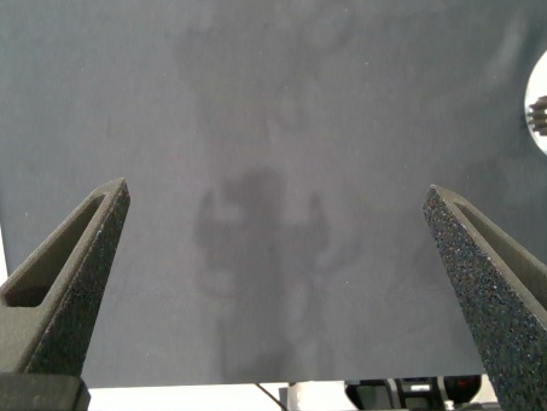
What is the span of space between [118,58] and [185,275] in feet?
0.75

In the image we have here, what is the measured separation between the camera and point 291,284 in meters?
0.41

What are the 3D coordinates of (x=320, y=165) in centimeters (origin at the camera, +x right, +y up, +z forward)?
(4.6, 4.1, 39.8)

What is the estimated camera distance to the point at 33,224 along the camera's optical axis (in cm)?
38.7

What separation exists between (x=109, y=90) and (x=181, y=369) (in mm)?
301

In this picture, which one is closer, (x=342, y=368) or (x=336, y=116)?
(x=336, y=116)

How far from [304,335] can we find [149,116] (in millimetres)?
277

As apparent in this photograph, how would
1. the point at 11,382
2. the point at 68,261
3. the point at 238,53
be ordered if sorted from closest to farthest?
the point at 11,382
the point at 68,261
the point at 238,53

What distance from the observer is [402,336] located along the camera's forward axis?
16.61 inches

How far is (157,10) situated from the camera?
37.3 centimetres

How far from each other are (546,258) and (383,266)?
16.6cm

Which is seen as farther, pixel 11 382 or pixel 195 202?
pixel 195 202

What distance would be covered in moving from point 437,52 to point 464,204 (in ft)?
1.09

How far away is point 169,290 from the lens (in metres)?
0.40

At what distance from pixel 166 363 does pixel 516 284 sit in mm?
396

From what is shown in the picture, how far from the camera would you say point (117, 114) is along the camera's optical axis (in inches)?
15.00

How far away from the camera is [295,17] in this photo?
381mm

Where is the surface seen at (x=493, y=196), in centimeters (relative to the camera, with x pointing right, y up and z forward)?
(22.0, 0.9, 41.0)

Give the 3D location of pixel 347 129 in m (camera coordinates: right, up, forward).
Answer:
(0.072, 0.075, 0.396)

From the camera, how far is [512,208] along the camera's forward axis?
41.3 centimetres

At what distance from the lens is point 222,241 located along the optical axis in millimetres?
402

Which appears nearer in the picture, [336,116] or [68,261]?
[68,261]

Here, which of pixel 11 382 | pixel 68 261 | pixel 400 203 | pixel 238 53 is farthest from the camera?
pixel 400 203
